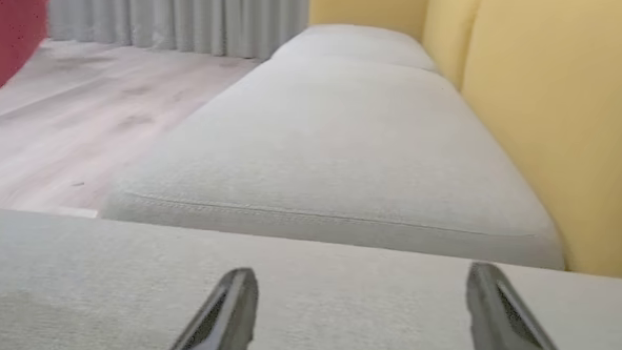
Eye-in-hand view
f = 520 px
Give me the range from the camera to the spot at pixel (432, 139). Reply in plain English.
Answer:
The depth of the spot at pixel (432, 139) is 0.810 m.
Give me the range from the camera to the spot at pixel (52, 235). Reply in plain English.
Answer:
The depth of the spot at pixel (52, 235) is 0.405 m.
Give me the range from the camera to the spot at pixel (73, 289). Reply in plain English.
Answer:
The depth of the spot at pixel (73, 289) is 0.327 m.
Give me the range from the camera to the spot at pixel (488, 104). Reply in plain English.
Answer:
The depth of the spot at pixel (488, 104) is 1.181 m.
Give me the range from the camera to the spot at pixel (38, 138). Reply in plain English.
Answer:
The depth of the spot at pixel (38, 138) is 1.839 m.
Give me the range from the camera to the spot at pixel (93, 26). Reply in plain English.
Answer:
The depth of the spot at pixel (93, 26) is 3.853 m.
